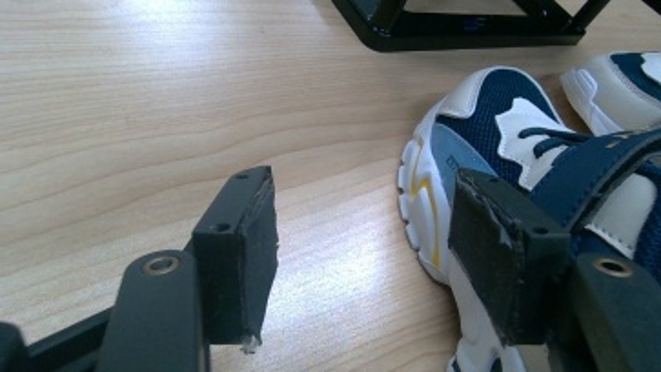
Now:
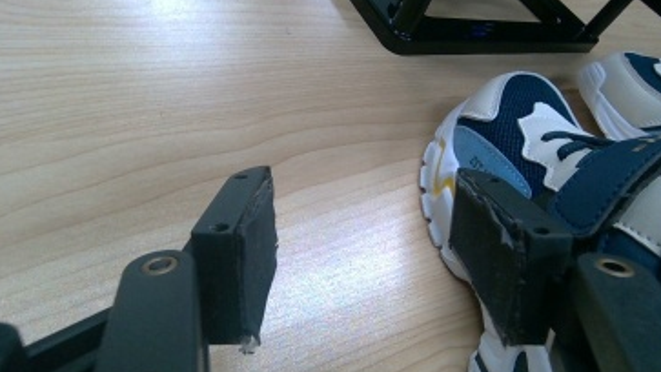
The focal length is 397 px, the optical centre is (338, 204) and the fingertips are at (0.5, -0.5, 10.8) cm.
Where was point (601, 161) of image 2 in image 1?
[575, 158]
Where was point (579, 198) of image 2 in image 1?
[551, 198]
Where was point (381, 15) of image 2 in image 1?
[360, 11]
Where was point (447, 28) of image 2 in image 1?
[427, 23]
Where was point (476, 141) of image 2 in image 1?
[452, 139]
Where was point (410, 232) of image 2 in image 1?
[387, 235]
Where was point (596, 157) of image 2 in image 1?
[570, 154]
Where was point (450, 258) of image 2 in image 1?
[429, 260]
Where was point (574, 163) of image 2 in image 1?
[550, 160]
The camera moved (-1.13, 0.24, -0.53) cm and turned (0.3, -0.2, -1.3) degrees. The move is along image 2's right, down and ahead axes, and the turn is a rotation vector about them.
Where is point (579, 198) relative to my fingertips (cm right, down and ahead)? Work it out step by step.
In image 1: (551, 198)
Lens distortion: small
Without the rotation = (551, 198) rotated by (-0.3, 0.2, 1.3) degrees = (553, 205)
Disparity in x = 553 - 579 = -26 px
Pixels from centre = 553 - 338 = 215 px
Depth = (focal length * move right - pixels from centre * move ahead) / disparity = (397 * (-1.13) - 215 * (-0.53)) / (-26) = (-448.61 - (-113.95)) / (-26) = -334.66 / (-26) = 12.9 cm
Right of the camera = (x - centre x) * depth / focal length = (579 - 338) * 12.9 / 397 = 7.8 cm
Down from the camera = (y - centre y) * depth / focal length = (198 - 204) * 12.9 / 397 = -0.2 cm
Offset = (right, down, depth) - fingertips = (7.8, -0.2, 12.9) - (0.5, -0.5, 10.8) = (7.3, 0.3, 2.1) cm
Between the fingers? no
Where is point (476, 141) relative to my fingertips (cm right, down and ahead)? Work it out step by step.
In image 1: (452, 139)
Lens distortion: small
Without the rotation = (452, 139) rotated by (-0.3, 0.2, 1.3) degrees = (455, 144)
Disparity in x = 455 - 476 = -21 px
Pixels from centre = 455 - 338 = 117 px
Depth = (focal length * move right - pixels from centre * move ahead) / disparity = (397 * (-1.13) - 117 * (-0.53)) / (-21) = (-448.61 - (-62.01)) / (-21) = -386.6 / (-21) = 18.4 cm
Right of the camera = (x - centre x) * depth / focal length = (476 - 338) * 18.4 / 397 = 6.4 cm
Down from the camera = (y - centre y) * depth / focal length = (141 - 204) * 18.4 / 397 = -2.9 cm
Offset = (right, down, depth) - fingertips = (6.4, -2.9, 18.4) - (0.5, -0.5, 10.8) = (5.9, -2.4, 7.6) cm
Between the fingers? no
